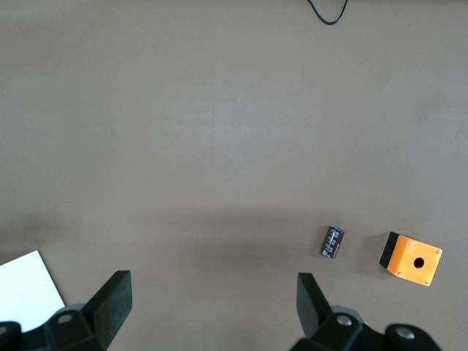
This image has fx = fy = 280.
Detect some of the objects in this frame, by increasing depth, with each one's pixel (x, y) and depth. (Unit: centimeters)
1. white square panel: [29, 296], 54.5 cm
2. orange box: [409, 259], 54.9 cm
3. black battery: [330, 245], 58.1 cm

